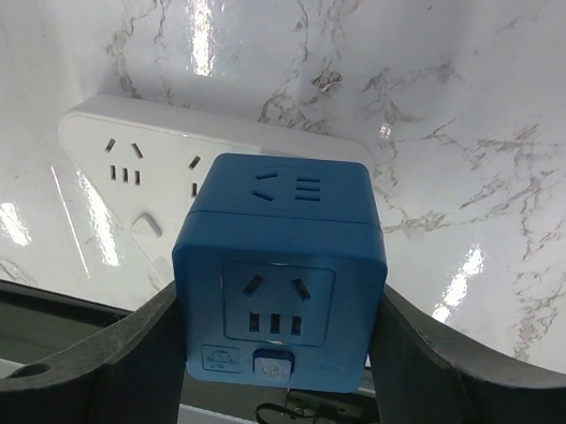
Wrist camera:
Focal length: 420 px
The spot at pixel [8, 193] has a depth from the camera of 28.4 cm.
The spot at pixel [120, 329] is at a depth of 9.8 cm.
Looking through the camera, the spot at pixel [484, 49] is about 17.1 cm away.
The spot at pixel [414, 345] lies at roughly 8.9 cm from the camera.
